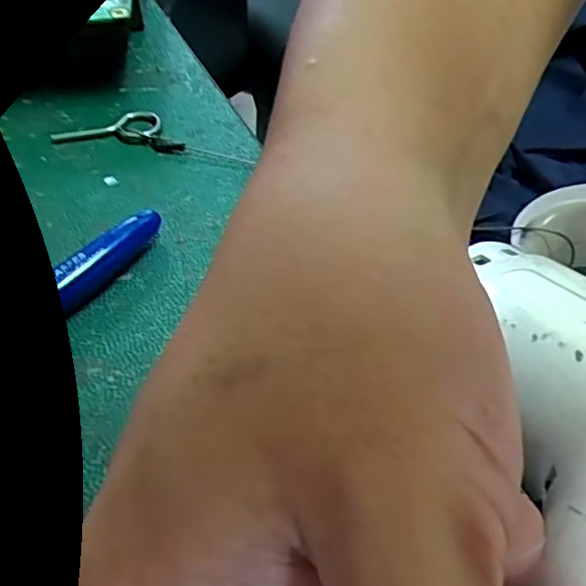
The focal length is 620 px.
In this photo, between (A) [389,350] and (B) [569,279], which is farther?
(B) [569,279]

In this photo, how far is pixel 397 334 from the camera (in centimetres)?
8.5

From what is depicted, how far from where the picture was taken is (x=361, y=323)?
8.5 cm

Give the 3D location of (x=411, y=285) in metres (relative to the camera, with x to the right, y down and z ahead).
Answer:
(0.017, -0.001, 0.089)

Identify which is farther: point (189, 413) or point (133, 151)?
point (133, 151)

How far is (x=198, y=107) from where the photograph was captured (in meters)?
0.28

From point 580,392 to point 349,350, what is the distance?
0.275ft

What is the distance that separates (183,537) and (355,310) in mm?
40

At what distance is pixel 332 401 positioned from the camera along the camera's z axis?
0.08 m

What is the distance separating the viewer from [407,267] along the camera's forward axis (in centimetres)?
9.0

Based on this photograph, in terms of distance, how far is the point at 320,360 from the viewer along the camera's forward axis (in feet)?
0.28

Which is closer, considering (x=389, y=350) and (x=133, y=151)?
(x=389, y=350)

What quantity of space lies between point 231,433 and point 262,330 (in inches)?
0.59

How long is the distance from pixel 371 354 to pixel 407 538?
24 mm

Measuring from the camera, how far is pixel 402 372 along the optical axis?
83mm

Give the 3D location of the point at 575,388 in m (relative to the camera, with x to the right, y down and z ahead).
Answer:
(0.066, 0.022, 0.144)

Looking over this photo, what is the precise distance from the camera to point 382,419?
0.08m

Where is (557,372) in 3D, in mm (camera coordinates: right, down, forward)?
(65, 20, 151)

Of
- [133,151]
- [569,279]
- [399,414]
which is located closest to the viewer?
[399,414]

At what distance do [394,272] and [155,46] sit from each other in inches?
10.23

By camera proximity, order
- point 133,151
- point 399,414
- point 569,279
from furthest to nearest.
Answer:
point 133,151 → point 569,279 → point 399,414

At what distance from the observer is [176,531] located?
3.41 inches

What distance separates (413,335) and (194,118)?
0.21m
